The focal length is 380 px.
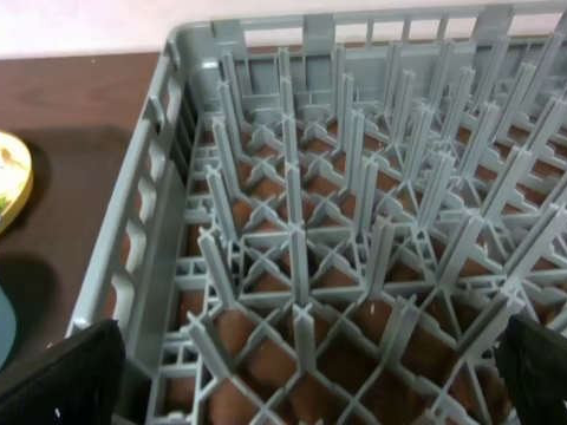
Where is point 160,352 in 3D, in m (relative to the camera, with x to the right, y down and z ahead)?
(-0.082, 0.093, 0.259)

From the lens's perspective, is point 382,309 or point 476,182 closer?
point 382,309

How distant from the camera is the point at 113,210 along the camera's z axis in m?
0.234

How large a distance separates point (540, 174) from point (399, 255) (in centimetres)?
17.5

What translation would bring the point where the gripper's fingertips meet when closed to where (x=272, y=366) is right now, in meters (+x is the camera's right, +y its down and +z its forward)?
(-0.013, 0.072, 0.172)

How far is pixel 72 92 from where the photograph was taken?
50.5cm

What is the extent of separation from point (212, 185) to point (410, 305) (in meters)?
0.150

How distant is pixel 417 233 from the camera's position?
1.008 feet

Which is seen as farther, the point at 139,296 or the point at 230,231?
the point at 230,231

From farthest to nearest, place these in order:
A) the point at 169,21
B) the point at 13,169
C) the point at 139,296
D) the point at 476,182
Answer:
the point at 169,21
the point at 13,169
the point at 476,182
the point at 139,296

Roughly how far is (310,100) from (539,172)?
246 millimetres

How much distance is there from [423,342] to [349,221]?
0.110 m

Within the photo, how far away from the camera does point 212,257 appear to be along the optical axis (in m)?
0.239

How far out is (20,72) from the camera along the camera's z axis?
54.5 centimetres

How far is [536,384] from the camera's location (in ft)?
0.261

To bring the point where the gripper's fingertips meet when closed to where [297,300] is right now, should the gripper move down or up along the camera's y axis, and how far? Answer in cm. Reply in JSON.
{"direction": "down", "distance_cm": 3.0}

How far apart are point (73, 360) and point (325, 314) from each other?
0.690 ft

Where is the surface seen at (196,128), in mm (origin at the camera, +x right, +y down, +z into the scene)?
(-92, -90, 415)

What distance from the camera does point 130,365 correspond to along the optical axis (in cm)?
23.1

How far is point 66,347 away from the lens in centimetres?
7.8

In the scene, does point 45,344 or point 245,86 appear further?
point 245,86

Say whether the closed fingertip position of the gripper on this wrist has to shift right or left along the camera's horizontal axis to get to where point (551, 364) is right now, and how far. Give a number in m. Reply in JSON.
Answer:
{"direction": "right", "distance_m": 0.049}

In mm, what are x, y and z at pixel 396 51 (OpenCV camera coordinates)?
(121, -173, 404)

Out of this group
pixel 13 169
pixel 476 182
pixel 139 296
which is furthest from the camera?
pixel 13 169

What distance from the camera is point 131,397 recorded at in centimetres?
23.6

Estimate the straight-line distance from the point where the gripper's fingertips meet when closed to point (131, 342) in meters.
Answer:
0.166

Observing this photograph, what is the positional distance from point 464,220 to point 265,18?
286 mm
